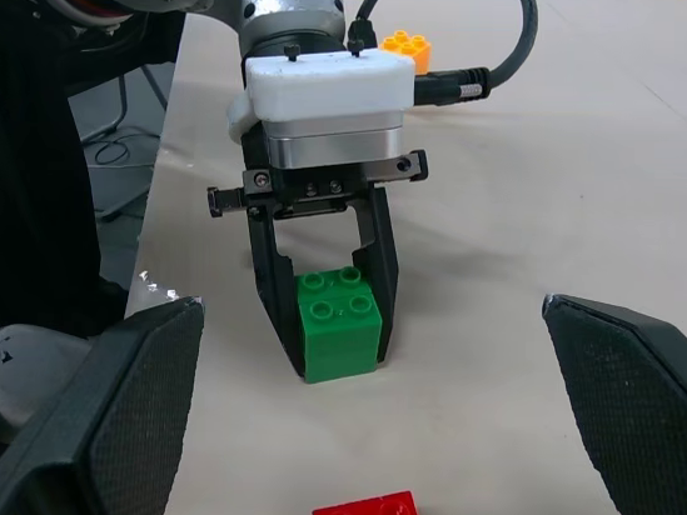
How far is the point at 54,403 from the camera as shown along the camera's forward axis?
0.061 meters

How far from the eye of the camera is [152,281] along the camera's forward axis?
245 millimetres

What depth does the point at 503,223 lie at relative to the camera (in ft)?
0.908

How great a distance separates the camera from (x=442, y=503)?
0.171 metres

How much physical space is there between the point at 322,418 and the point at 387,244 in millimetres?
74

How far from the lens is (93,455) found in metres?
0.056

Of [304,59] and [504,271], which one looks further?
[504,271]

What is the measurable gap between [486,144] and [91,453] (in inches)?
12.52

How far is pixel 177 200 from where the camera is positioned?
0.954ft

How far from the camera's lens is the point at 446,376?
0.209 meters

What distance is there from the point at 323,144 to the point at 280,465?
0.379ft

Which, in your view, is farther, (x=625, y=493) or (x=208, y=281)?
(x=208, y=281)

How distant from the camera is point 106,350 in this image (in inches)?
2.76

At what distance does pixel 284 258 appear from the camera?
0.198 meters

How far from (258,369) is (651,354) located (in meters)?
0.162

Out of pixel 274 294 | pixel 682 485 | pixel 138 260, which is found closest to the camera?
pixel 682 485

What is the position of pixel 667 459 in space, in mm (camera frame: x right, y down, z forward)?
(44, 27, 68)

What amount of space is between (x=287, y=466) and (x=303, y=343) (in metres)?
0.046

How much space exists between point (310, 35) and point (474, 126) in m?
0.182

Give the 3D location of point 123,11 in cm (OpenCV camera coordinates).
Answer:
(-11.5, -12.9, 25.6)

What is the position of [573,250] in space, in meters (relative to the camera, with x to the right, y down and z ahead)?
(0.120, -0.004, 0.263)

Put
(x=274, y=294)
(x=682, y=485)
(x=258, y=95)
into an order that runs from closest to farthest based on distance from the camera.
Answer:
1. (x=682, y=485)
2. (x=258, y=95)
3. (x=274, y=294)

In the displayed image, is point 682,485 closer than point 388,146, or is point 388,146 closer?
point 682,485
